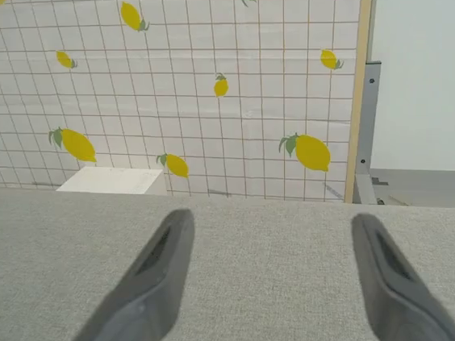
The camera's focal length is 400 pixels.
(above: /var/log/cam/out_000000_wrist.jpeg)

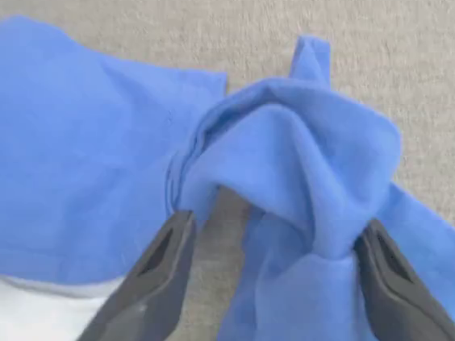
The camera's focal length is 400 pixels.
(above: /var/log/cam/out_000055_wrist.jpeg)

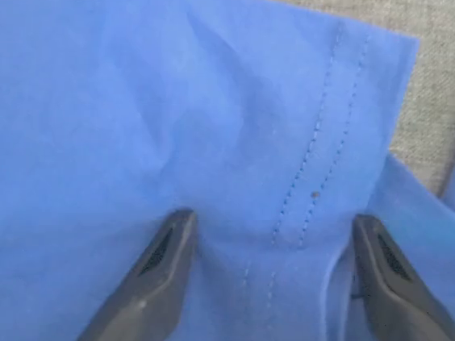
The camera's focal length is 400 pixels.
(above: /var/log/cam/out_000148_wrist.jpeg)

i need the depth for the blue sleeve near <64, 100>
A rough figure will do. 11 centimetres.
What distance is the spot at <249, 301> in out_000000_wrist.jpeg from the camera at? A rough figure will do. 29 centimetres.
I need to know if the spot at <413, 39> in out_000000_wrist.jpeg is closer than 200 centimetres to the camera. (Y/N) Y.
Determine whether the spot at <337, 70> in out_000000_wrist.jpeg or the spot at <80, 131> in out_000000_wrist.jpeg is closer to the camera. The spot at <337, 70> in out_000000_wrist.jpeg.
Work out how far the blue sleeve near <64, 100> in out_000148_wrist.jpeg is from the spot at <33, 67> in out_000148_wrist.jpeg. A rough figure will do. 1 centimetre.
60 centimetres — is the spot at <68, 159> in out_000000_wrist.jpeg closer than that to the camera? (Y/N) N.
